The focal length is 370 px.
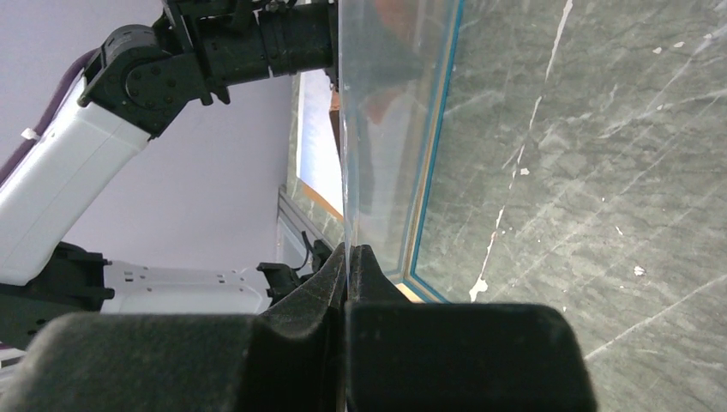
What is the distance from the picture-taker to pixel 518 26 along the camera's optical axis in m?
0.31

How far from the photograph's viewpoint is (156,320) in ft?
0.11

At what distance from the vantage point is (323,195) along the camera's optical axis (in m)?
0.65

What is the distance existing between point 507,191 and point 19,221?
0.41 metres

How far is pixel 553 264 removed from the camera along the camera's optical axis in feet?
1.01

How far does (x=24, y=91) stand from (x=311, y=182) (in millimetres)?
427

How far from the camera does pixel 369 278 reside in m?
0.10

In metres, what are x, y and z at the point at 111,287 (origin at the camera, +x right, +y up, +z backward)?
(-0.271, -0.087, -0.385)

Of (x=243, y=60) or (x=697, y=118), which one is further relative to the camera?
(x=243, y=60)

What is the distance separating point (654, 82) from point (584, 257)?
5.17 inches

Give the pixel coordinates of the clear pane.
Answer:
(386, 129)

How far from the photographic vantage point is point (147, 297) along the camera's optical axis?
1.349 feet

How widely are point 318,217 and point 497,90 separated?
1.393 feet

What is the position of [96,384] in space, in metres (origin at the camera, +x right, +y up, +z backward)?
(-0.022, -0.014, -0.029)

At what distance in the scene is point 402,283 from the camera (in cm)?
48.3

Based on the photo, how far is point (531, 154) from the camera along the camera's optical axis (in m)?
0.31

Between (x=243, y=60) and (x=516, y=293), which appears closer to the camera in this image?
(x=243, y=60)
